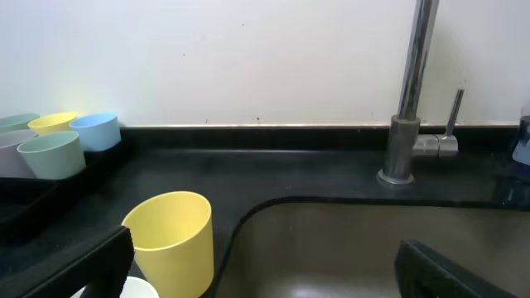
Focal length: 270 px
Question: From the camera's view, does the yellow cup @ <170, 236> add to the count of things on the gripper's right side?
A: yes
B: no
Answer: B

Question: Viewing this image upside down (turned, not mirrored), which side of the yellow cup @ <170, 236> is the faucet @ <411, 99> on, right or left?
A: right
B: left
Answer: B

